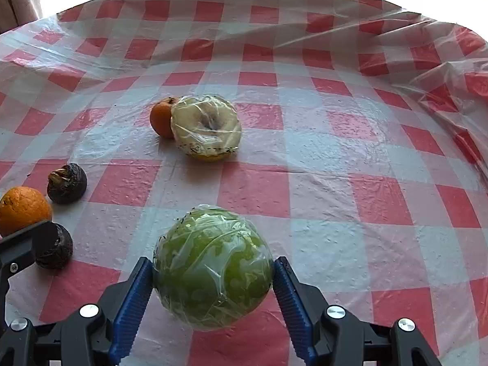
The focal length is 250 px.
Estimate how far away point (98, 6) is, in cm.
40.2
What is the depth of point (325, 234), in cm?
16.7
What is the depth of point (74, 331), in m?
0.063
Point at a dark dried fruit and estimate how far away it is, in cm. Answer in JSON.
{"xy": [67, 182], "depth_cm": 19.5}
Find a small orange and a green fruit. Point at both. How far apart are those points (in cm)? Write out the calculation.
Small orange: at (23, 206), depth ≈ 10.9 cm
Green fruit: at (212, 262), depth ≈ 9.4 cm
Offset in the image plane ≈ 10.5 cm
Depth offset = 10.9 - 9.4 = 1.5 cm
Total distance = √(offset in the image plane² + depth offset²) = √(10.5² + 1.5²) = 10.6 cm
